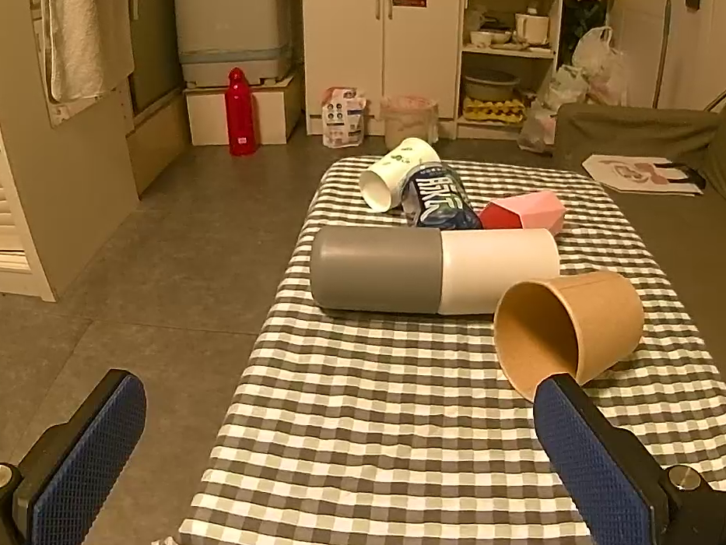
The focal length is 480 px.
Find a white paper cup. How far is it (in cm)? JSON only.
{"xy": [384, 180], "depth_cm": 53.3}
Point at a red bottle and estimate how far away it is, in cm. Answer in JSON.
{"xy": [240, 120], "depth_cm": 201.4}
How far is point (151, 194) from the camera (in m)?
1.757
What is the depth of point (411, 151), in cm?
54.6
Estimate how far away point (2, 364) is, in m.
0.970
